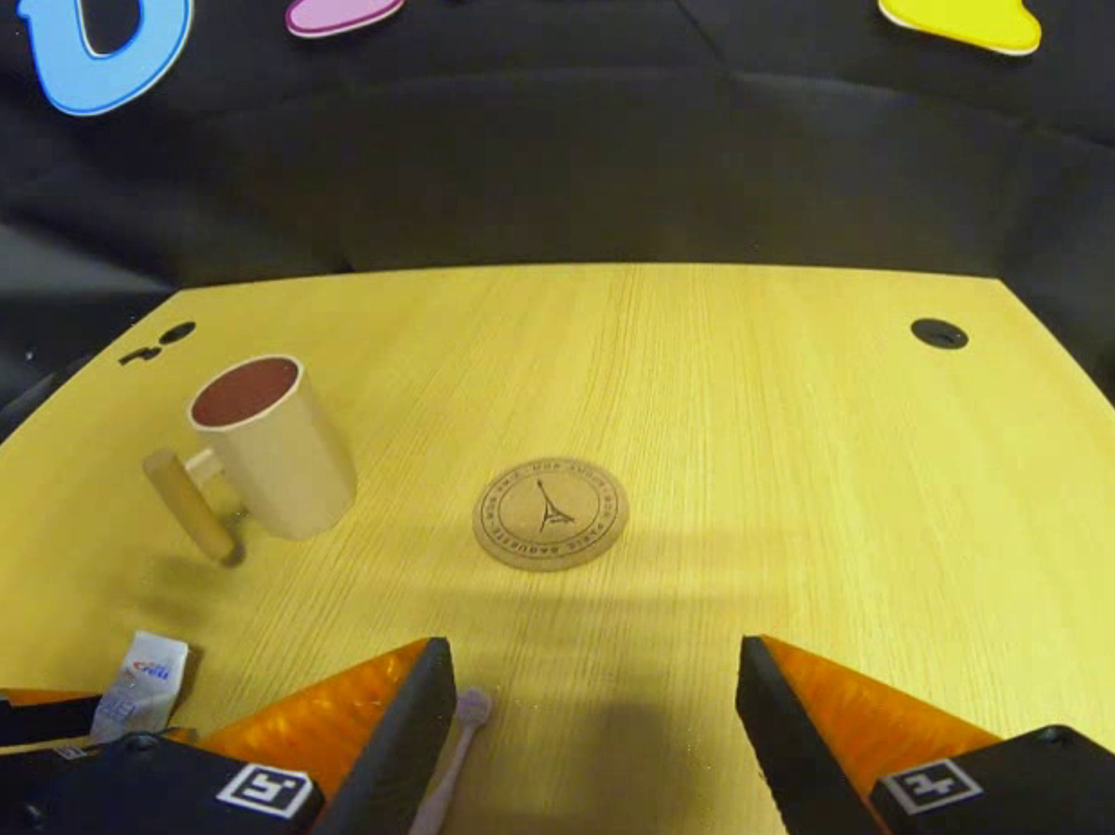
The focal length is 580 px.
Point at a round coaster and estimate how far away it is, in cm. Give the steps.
Pixel: (550, 511)
Endpoints: (476, 513), (624, 513)
Size in the image = 624 - 476 = 148 px
Actual size ≈ 8.4 cm
Distance from the camera = focal length * actual size / size in the image = 580 * 8.4 / 148 = 32.9 cm
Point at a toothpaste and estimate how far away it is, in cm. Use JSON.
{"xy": [143, 695], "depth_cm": 20.7}
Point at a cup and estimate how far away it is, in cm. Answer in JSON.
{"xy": [271, 439], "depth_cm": 28.0}
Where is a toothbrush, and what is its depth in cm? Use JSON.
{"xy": [471, 713], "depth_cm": 21.8}
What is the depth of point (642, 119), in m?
0.453
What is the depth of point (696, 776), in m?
0.186
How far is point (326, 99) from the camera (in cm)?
44.8
